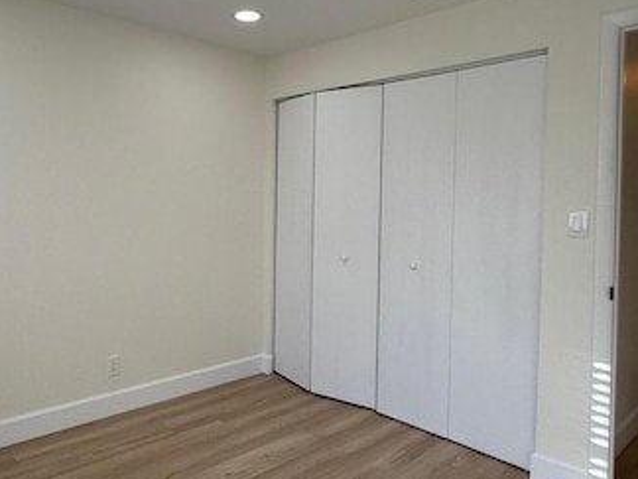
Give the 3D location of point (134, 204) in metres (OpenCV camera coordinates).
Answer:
(-1.21, -0.24, 3.12)

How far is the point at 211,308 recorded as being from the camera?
3.67 m

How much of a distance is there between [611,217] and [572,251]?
222 mm

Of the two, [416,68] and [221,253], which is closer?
[416,68]

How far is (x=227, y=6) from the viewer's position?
9.13ft

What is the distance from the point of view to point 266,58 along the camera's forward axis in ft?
12.8

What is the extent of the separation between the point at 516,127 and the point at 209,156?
1.97 metres

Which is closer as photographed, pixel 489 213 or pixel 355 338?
pixel 489 213

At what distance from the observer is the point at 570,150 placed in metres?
2.57

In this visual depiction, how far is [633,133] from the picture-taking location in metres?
3.08

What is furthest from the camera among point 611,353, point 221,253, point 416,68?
point 221,253

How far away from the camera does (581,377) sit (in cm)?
260

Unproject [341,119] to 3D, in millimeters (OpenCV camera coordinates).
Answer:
(126, -842, 3502)

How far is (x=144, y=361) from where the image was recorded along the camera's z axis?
327 centimetres

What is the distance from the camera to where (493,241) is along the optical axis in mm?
2911

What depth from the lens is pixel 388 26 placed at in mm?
3205

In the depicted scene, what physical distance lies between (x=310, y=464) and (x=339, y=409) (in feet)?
2.60

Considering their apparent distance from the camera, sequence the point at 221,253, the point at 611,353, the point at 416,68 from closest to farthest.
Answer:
the point at 611,353
the point at 416,68
the point at 221,253

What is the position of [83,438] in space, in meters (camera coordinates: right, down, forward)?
(-1.36, 1.13, 2.80)

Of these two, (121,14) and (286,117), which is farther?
(286,117)

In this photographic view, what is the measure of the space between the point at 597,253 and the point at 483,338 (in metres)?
0.76

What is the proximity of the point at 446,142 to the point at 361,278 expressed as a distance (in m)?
1.04

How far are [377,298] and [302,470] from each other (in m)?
1.19
